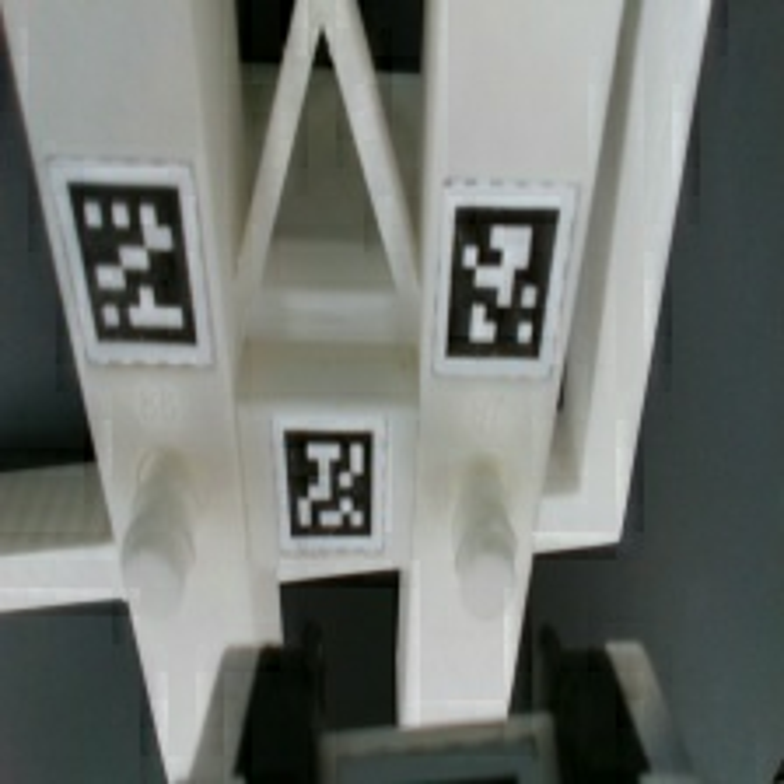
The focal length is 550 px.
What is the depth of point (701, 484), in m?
0.278
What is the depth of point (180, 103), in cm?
9.6
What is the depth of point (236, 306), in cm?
11.9
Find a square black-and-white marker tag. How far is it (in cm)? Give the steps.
Position in the image: (131, 232)
Opposite edges: (70, 269), (198, 255)
Span in the image = √((198 - 70)² + (269 - 255)²) = 129 px
Actual span ≈ 2.5 cm
Distance = focal length × actual span / span in the image = 550 × 2.5 / 129 = 10.7 cm
